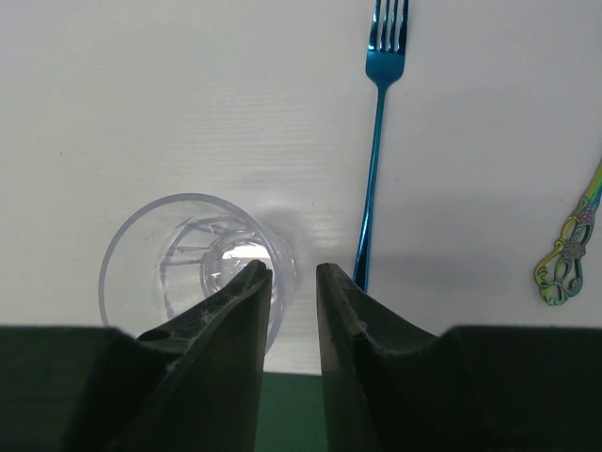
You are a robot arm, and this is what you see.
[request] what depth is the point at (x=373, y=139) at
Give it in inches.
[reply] about 9.3 in
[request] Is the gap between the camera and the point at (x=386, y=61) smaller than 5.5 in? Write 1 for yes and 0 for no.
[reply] 0
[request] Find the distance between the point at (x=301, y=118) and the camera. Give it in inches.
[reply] about 9.6 in
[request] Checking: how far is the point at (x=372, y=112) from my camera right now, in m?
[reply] about 0.239 m
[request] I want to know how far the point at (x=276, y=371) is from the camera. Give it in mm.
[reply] about 239 mm
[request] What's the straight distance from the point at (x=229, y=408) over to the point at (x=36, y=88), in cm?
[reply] about 30.6 cm
